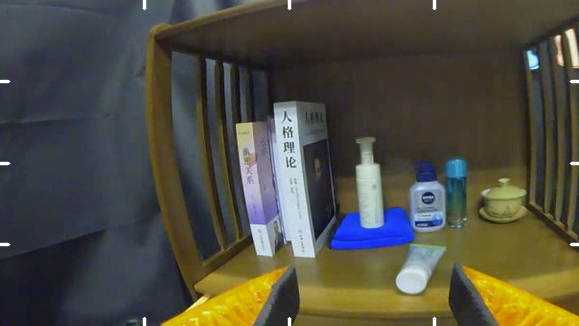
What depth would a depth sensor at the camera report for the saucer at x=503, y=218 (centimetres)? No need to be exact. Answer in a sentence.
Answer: Looking through the camera, the saucer at x=503, y=218 is about 44 cm away.
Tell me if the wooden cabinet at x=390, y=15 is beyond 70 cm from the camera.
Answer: no
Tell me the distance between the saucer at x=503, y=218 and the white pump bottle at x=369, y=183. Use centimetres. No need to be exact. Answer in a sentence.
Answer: The actual distance between the saucer at x=503, y=218 and the white pump bottle at x=369, y=183 is close to 25 cm.
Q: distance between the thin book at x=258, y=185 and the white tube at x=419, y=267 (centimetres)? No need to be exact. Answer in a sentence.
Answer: Measured point to point, the thin book at x=258, y=185 and the white tube at x=419, y=267 are 26 cm apart.
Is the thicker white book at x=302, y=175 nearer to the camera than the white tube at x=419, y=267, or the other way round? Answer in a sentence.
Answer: Depth-wise, of the white tube at x=419, y=267 and the thicker white book at x=302, y=175, the nearer is the white tube.
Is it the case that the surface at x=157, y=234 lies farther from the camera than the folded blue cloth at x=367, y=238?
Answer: yes
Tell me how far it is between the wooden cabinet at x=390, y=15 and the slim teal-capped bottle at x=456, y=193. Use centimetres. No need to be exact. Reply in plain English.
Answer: Straight-line distance, the wooden cabinet at x=390, y=15 to the slim teal-capped bottle at x=456, y=193: 34 cm.
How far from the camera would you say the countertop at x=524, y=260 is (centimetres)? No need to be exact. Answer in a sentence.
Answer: The countertop at x=524, y=260 lies at roughly 31 cm from the camera.
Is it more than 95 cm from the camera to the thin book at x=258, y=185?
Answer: no
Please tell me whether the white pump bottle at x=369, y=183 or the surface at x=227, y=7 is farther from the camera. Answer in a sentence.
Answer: In this photo, of the white pump bottle at x=369, y=183 and the surface at x=227, y=7, the more distant one is the surface at x=227, y=7.
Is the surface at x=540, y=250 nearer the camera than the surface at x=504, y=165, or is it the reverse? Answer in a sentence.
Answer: Checking the surface at x=540, y=250 against the surface at x=504, y=165, the one with less depth is the surface at x=540, y=250.
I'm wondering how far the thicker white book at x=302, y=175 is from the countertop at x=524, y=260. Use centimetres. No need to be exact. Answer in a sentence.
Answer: The distance separating the countertop at x=524, y=260 and the thicker white book at x=302, y=175 is roughly 34 cm.
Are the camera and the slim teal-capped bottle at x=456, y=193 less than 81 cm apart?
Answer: yes
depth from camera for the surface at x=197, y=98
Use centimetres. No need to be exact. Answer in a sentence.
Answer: From the lens, the surface at x=197, y=98 is about 46 cm away.
